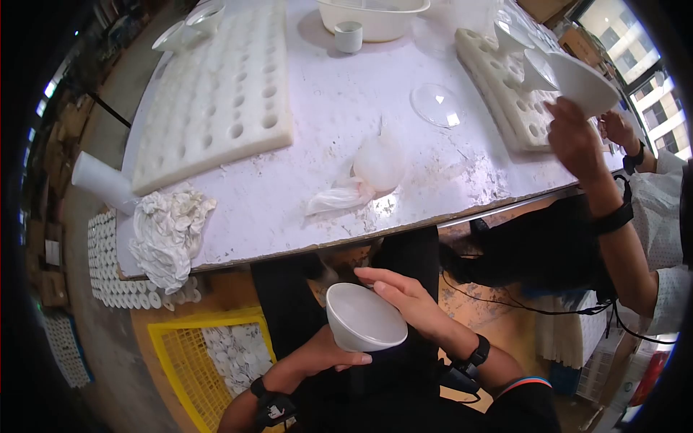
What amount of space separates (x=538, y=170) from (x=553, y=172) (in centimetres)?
7.1

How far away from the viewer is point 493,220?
1.168 m

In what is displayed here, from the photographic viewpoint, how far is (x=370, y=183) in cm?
31.1

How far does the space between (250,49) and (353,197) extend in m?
0.421

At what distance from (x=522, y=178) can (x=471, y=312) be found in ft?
3.161

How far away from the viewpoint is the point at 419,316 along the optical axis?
0.243 metres

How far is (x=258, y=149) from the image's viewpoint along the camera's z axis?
0.312 metres

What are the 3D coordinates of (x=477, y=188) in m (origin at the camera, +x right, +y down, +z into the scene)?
(0.212, -0.050, 0.356)

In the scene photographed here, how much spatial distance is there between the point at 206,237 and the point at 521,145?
1.987ft

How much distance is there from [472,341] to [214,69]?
0.686 m

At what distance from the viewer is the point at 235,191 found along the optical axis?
0.322 metres

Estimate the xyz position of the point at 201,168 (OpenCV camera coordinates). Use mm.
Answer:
(-267, -81, 300)

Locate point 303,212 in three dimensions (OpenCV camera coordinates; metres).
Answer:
(-0.082, -0.005, 0.322)

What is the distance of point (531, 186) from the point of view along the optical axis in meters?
0.373

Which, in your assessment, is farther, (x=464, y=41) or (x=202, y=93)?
(x=464, y=41)

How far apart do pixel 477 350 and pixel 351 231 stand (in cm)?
25.7

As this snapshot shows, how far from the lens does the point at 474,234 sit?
1127 mm

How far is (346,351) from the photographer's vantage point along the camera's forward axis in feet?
0.844

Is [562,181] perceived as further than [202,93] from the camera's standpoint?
Yes

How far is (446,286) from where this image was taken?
3.466ft
